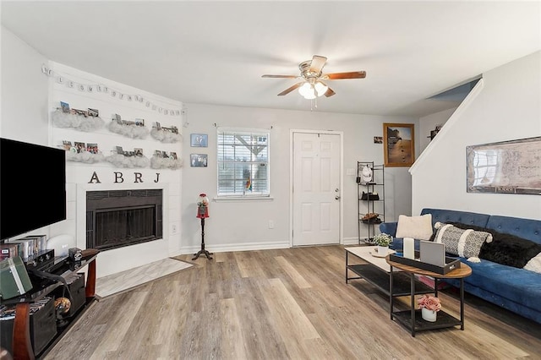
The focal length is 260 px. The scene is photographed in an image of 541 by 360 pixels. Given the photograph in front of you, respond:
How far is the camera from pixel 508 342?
6.60 feet

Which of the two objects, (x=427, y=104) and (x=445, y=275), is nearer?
(x=445, y=275)

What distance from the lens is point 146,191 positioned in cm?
389

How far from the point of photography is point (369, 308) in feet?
8.41

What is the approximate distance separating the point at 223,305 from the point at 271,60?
262cm

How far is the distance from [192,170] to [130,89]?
1.51 metres

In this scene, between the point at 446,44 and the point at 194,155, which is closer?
the point at 446,44

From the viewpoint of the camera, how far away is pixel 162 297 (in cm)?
280

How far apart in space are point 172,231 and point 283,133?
2.58m

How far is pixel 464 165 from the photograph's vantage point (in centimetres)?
354

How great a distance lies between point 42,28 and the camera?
225cm

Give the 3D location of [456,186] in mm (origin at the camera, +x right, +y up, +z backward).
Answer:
(2626, -89, -3660)

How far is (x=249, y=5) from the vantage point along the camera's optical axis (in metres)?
1.93

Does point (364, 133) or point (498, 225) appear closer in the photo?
point (498, 225)

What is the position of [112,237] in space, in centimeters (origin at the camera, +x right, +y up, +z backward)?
(-215, -79, -354)

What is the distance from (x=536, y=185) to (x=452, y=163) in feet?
3.44

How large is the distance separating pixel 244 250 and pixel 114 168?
2.43 m

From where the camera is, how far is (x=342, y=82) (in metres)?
3.47

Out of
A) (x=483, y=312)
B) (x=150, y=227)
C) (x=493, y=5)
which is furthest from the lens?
(x=150, y=227)

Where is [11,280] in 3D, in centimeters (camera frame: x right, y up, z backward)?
(-170, -66, -170)

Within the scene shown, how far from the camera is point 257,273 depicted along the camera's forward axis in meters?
3.52

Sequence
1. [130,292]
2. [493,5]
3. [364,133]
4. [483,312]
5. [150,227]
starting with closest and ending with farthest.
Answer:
[493,5] < [483,312] < [130,292] < [150,227] < [364,133]

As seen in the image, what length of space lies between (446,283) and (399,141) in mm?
3203
